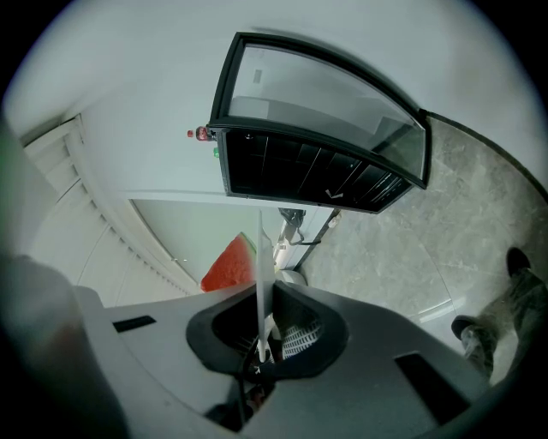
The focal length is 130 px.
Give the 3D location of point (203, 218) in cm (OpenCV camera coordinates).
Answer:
(-84.3, -0.2, 146.5)

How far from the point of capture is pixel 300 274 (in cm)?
204.8

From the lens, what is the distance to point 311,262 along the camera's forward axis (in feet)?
6.004

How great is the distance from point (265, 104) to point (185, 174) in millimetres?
888

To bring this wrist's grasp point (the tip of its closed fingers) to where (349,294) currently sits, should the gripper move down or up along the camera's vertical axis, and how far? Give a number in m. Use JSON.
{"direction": "down", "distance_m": 0.663}

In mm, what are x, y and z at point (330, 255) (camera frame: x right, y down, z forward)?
(673, 431, 1421)

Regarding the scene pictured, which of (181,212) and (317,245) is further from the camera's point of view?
(317,245)

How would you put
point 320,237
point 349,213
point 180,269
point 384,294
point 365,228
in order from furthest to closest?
point 180,269, point 320,237, point 349,213, point 365,228, point 384,294

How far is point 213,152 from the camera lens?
0.705 meters

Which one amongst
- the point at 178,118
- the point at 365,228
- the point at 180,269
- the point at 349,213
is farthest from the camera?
the point at 180,269

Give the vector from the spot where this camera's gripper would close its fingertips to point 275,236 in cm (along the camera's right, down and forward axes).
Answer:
(4.3, 20.7, 177.0)

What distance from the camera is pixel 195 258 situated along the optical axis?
2.316 metres

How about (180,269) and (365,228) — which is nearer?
(365,228)

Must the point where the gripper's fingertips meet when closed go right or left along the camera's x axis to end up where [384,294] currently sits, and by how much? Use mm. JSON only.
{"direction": "right", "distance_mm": 812}

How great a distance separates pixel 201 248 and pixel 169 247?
743 millimetres

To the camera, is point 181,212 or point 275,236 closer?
point 181,212

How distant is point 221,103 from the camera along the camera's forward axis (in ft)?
0.922

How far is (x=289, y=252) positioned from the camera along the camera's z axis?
72.54 inches

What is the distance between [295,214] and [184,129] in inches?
46.05

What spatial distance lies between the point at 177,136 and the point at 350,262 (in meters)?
1.715

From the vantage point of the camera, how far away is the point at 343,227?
1252 millimetres

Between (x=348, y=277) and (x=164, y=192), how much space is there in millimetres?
1927

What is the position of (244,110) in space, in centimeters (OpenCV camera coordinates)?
(-8.3, -31.7, 31.1)

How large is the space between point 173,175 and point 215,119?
895 millimetres

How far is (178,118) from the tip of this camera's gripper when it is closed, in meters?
0.960

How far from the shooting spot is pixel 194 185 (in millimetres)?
994

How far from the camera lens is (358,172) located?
0.748m
